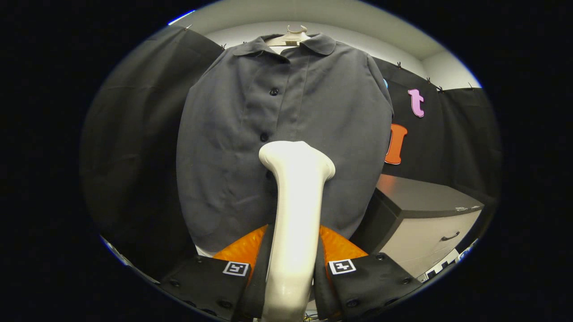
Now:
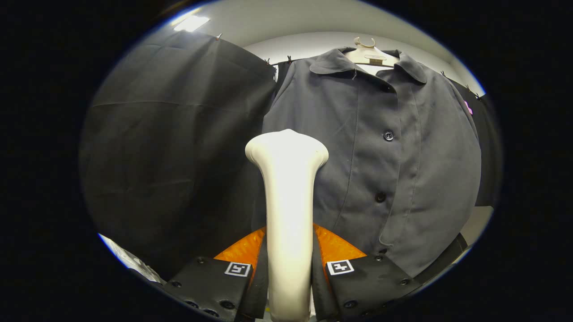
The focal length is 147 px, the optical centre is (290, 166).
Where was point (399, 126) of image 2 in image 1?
[284, 85]
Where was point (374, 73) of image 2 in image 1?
[279, 51]
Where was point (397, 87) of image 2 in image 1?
[295, 59]
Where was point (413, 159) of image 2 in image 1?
[294, 108]
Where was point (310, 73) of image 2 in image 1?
[232, 55]
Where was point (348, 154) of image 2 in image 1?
[242, 107]
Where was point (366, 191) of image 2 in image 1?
[252, 133]
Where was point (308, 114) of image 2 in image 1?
[220, 84]
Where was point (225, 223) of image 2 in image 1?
[170, 197]
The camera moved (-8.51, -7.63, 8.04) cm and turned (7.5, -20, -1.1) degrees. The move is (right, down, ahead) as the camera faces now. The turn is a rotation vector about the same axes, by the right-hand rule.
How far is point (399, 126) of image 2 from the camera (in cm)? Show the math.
In image 1: (284, 85)
Lens distortion: too large to triangulate
Depth: about 17.0 cm
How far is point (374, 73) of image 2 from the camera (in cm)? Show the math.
In image 1: (279, 51)
Lens distortion: too large to triangulate
Depth: about 18.7 cm
